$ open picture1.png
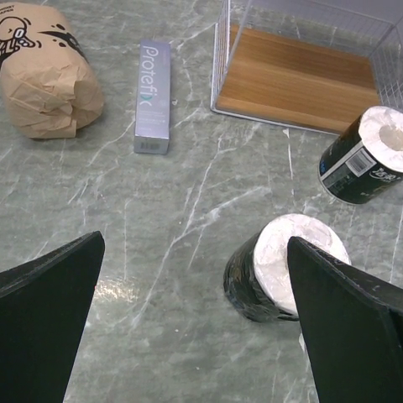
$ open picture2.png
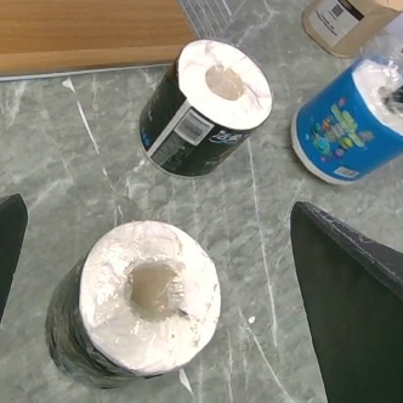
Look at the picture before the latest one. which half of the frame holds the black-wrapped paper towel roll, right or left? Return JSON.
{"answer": "right"}

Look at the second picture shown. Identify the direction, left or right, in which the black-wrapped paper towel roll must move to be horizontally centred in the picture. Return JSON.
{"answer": "right"}

